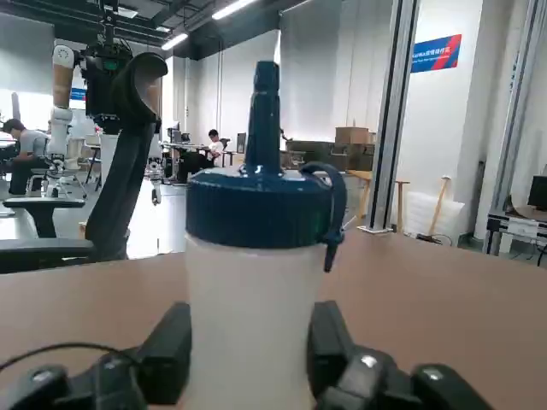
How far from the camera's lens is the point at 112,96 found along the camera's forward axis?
965 mm

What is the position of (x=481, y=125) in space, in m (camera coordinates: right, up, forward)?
(2.047, 0.824, 3.266)

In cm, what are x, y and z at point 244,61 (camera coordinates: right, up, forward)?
(-55.7, 254.9, 572.1)

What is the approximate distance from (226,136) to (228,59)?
4.420 feet

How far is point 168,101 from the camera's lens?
574.6cm

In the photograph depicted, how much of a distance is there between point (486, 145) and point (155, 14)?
553.0cm

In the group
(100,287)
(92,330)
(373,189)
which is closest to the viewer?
(92,330)

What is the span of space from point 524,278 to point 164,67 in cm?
102.6

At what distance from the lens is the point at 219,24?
5.804 m

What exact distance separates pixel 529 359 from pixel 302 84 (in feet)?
17.358

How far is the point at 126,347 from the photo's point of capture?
0.270 meters

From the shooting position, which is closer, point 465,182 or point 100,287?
point 100,287

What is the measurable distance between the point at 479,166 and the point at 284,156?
2.200m

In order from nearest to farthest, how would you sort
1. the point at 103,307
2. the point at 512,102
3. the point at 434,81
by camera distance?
the point at 103,307 → the point at 512,102 → the point at 434,81

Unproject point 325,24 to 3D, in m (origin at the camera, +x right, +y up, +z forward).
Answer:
(0.709, 2.664, 4.744)

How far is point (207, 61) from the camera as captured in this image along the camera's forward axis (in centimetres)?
606.4

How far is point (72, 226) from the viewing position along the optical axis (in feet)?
10.154

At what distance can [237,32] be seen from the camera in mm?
5799

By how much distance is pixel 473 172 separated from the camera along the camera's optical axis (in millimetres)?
3360

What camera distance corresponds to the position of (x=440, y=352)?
0.289 metres

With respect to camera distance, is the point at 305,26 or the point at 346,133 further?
the point at 305,26

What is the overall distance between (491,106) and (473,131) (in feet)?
1.268
